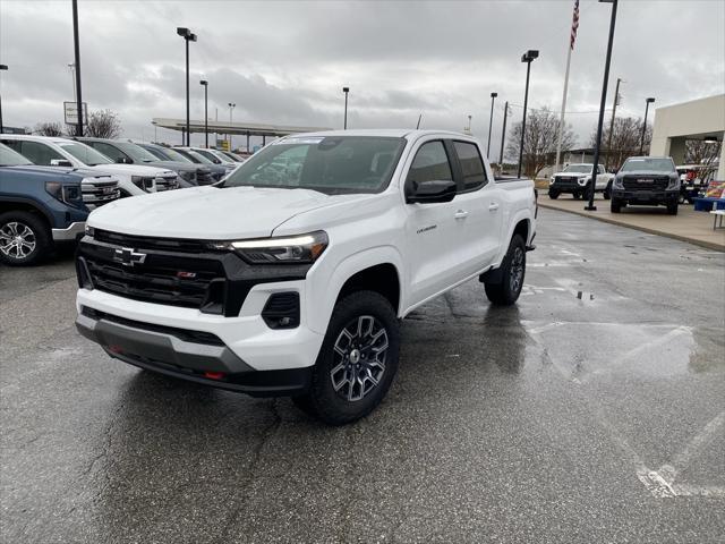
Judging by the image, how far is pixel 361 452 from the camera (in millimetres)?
3213

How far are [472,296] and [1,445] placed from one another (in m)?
5.26

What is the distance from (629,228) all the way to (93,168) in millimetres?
13904

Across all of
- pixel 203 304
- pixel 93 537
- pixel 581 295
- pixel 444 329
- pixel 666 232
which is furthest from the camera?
pixel 666 232

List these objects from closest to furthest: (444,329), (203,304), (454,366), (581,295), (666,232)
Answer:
(203,304)
(454,366)
(444,329)
(581,295)
(666,232)

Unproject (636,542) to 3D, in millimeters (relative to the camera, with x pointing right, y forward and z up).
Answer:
(1215, 2508, -1199)

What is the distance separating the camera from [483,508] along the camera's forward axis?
8.91 ft

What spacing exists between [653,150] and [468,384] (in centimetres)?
3713

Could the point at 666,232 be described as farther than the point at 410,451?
Yes

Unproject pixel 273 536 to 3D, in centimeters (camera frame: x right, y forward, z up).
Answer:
(-39, 250, -117)

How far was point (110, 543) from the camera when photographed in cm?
243

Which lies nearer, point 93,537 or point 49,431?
point 93,537

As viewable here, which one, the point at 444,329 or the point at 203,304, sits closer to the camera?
the point at 203,304

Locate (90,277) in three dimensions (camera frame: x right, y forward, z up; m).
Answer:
(-1.67, 3.46, -0.03)

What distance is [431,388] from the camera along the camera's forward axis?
13.6ft

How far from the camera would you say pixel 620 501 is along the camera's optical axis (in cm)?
280

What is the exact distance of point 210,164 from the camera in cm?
1727

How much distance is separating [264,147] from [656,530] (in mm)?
4050

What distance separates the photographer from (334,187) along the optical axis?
406cm

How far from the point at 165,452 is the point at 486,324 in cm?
362

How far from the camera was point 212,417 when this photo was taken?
3592 millimetres

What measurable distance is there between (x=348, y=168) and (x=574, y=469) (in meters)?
2.55

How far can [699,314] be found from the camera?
6.56 meters
